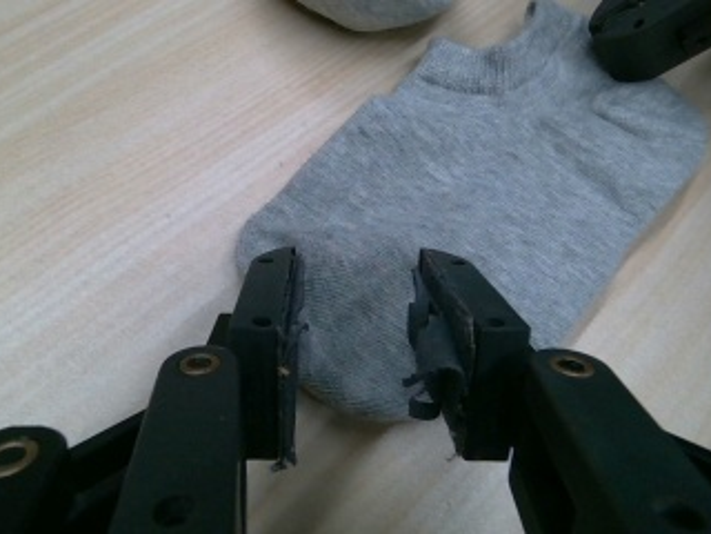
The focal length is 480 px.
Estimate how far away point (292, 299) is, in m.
0.085
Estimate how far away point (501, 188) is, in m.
0.137
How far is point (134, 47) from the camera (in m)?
0.148
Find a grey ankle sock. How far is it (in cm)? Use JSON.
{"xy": [516, 163], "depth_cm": 14.0}
